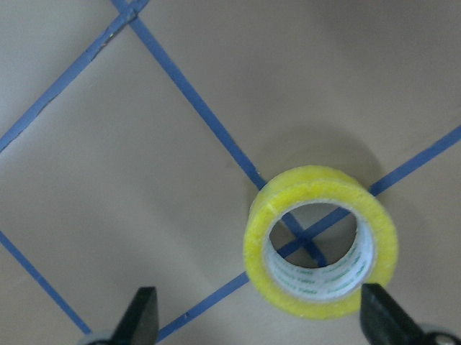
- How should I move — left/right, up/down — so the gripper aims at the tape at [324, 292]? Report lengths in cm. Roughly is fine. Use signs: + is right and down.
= [6, 6]
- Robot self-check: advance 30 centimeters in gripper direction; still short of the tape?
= No.
